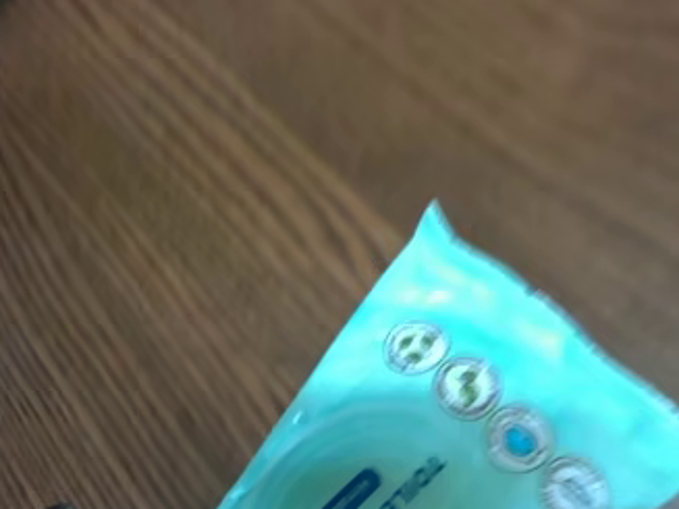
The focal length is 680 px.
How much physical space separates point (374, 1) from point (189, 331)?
0.13 meters

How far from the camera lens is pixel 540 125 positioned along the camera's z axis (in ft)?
0.66

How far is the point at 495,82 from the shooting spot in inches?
8.36

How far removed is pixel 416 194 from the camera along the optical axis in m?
0.20

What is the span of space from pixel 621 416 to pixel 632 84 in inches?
4.31

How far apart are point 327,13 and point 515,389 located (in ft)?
0.50

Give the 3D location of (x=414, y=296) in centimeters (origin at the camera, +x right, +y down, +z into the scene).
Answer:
(1.8, 1.0, 15.7)

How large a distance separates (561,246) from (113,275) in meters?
0.13

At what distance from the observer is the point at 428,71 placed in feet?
0.72

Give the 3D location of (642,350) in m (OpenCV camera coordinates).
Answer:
(0.078, 0.024, 0.165)

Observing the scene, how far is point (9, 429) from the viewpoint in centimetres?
19.1

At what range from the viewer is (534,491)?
0.13 metres

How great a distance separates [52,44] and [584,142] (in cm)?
19.1

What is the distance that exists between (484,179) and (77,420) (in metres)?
0.13

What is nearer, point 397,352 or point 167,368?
point 397,352

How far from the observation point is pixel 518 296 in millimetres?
156

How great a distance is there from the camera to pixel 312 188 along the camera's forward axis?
0.21 meters

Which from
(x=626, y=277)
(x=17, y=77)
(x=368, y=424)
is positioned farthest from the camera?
(x=17, y=77)

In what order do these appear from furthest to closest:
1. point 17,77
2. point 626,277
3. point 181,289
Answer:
point 17,77 → point 181,289 → point 626,277

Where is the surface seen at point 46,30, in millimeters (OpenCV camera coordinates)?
(-107, -82, 262)

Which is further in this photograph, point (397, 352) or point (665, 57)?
point (665, 57)

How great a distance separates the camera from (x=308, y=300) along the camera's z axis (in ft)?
0.63
